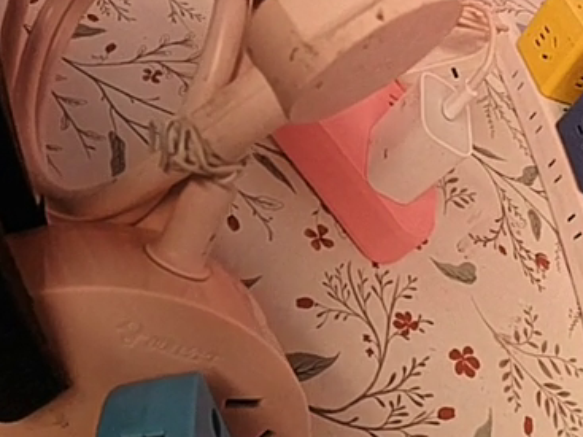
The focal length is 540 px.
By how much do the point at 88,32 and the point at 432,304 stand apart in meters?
0.244

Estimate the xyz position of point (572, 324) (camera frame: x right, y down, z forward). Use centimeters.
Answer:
(16.2, 6.0, 27.9)

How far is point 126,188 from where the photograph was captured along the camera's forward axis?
0.326 ft

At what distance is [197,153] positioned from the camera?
0.297 feet

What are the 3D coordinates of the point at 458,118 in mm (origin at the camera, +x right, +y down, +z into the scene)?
(71, -42, 221)

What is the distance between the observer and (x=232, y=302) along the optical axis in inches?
4.05

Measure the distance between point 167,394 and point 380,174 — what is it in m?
0.161

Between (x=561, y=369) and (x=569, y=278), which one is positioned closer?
(x=561, y=369)

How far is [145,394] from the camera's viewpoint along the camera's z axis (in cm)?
9.1

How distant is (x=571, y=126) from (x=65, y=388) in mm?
323

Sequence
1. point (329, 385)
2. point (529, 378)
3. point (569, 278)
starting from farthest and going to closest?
point (569, 278) > point (529, 378) > point (329, 385)

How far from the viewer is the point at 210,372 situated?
100mm

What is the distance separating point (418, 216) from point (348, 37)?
0.178m

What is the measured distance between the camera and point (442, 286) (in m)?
0.265

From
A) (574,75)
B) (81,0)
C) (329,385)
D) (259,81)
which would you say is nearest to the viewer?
(259,81)

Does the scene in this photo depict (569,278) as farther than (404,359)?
Yes

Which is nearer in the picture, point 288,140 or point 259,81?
point 259,81

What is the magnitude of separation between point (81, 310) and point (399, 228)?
0.566ft

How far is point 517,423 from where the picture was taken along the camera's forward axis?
9.28 inches

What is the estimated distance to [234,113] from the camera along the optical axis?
0.086 metres

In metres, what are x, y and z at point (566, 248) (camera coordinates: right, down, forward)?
(0.169, 0.018, 0.305)

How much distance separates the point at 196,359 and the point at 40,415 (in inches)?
1.27

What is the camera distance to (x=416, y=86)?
223 millimetres
